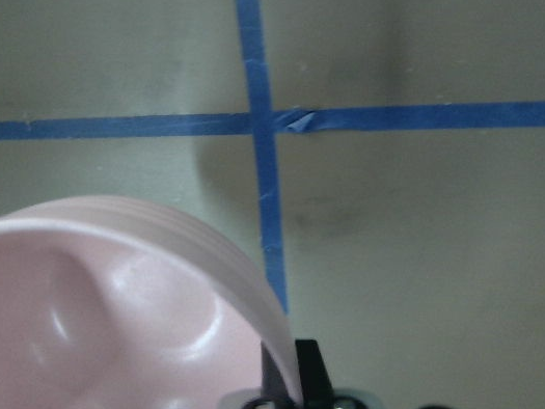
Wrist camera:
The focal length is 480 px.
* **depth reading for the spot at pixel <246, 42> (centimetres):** 19.4
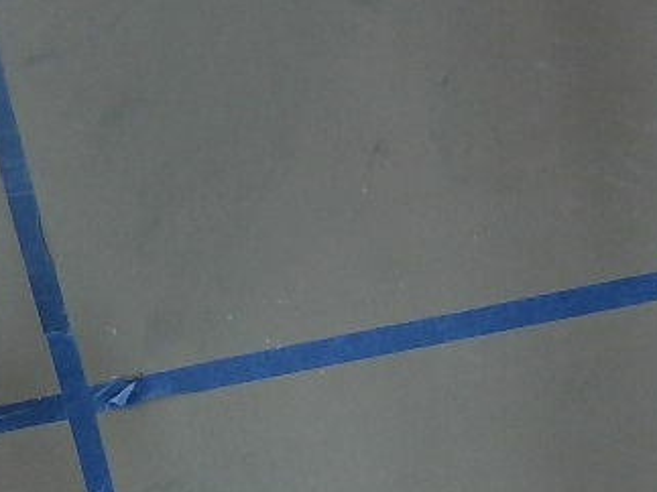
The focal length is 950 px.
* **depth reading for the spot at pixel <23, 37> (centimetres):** 32.5
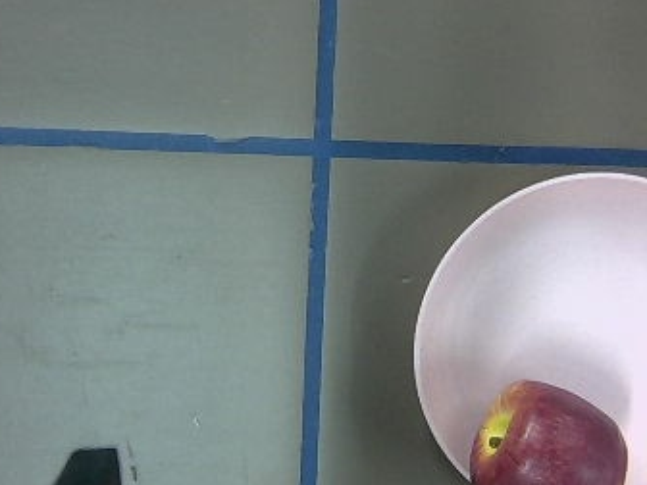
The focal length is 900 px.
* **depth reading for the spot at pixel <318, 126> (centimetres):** 50.1
